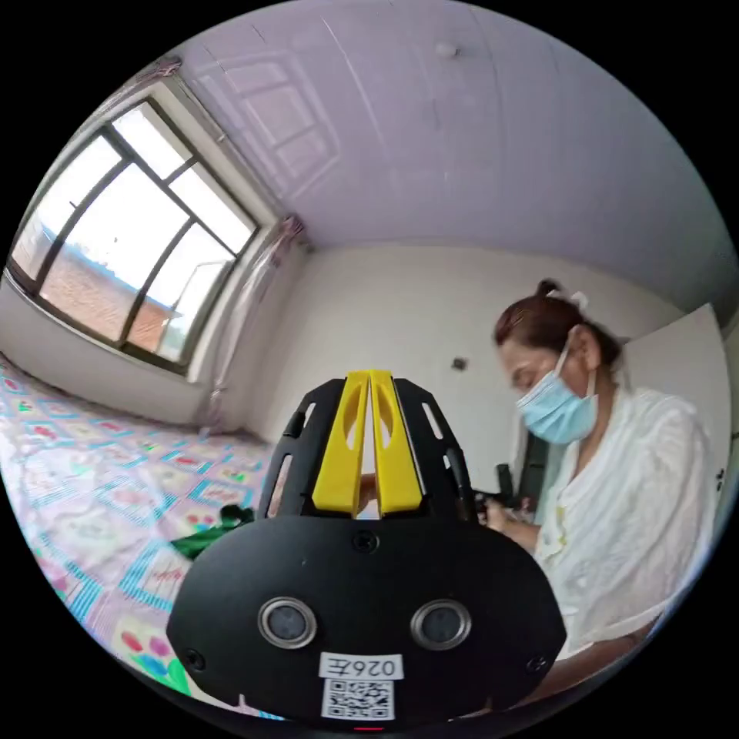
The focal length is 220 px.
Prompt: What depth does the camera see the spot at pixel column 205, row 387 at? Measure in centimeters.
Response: 156.7 centimeters

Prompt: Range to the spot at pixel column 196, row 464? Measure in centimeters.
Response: 91.1 centimeters

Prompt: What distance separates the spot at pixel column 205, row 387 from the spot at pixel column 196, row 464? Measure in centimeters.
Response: 90.1 centimeters

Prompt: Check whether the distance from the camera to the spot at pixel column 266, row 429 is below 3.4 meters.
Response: Yes

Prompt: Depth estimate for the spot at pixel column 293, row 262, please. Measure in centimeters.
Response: 225.8 centimeters

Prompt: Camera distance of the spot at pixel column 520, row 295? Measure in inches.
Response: 61.7 inches

